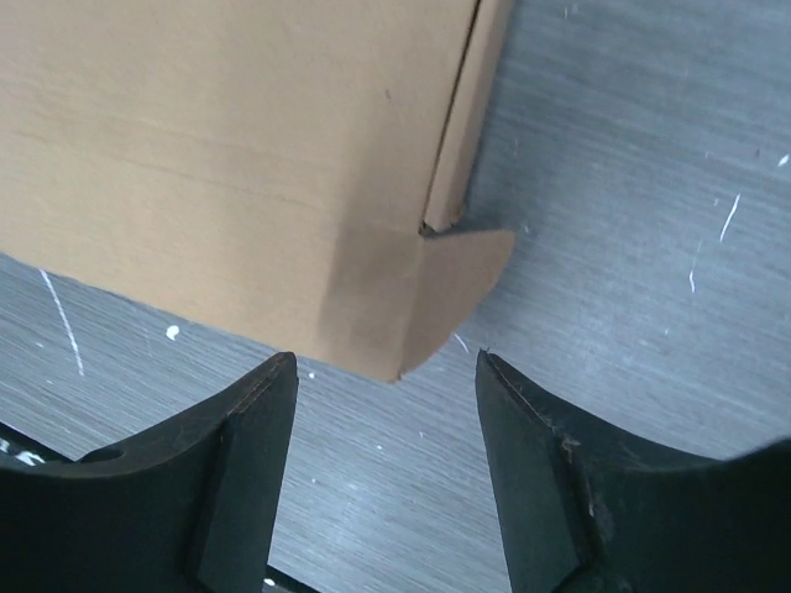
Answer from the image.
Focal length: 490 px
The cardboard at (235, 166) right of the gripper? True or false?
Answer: False.
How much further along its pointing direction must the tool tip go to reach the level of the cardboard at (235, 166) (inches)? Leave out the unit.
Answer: 2.0
